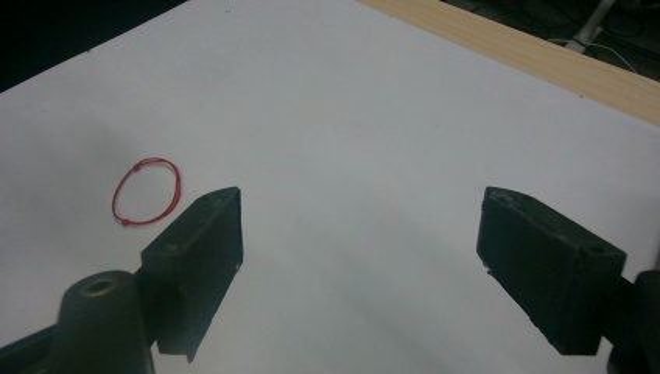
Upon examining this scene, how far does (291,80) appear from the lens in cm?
30.3

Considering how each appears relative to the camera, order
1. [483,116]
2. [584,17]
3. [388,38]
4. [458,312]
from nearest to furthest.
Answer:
[458,312]
[483,116]
[388,38]
[584,17]

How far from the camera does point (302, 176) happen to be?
0.246 metres

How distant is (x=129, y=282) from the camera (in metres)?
0.062

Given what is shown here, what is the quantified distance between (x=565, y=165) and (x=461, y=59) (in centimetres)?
13.3

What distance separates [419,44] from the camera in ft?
1.077

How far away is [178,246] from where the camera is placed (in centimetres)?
6.7

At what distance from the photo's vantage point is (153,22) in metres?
0.356

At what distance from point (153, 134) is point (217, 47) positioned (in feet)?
0.385

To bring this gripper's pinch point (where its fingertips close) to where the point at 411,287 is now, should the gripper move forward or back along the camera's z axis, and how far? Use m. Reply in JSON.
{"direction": "forward", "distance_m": 0.088}

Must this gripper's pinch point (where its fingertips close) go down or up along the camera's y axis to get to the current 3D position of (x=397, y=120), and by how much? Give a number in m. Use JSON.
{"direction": "up", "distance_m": 0.062}

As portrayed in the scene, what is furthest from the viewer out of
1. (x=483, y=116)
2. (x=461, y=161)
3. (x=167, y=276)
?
(x=483, y=116)

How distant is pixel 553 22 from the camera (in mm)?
1398

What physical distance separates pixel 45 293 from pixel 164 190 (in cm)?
9.0

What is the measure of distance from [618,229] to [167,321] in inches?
10.55

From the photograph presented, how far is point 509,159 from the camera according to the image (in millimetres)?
250

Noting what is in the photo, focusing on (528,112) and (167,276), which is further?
(528,112)

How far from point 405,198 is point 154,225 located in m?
0.171

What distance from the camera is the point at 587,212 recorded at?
8.86 inches

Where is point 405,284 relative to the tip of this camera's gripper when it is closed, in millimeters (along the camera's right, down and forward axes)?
(37, 49, 89)

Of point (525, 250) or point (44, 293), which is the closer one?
point (525, 250)

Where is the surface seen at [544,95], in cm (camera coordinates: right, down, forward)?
(18.3, -7.8, 28.5)

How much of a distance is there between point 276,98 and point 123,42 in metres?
0.181

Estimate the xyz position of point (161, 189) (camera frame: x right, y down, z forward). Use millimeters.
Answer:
(-120, 1, 241)

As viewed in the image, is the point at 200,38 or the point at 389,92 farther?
the point at 200,38

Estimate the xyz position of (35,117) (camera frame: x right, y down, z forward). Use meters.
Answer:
(-0.247, -0.059, 0.282)

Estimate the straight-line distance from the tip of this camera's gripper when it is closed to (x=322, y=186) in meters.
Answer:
0.130
